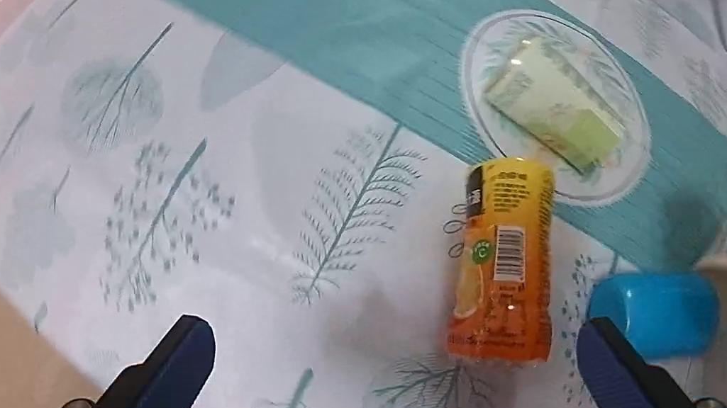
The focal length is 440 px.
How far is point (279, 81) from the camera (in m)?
0.325
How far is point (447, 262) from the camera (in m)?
0.307
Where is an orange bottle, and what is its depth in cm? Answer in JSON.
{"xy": [498, 319], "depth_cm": 23.8}
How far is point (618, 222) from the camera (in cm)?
35.2
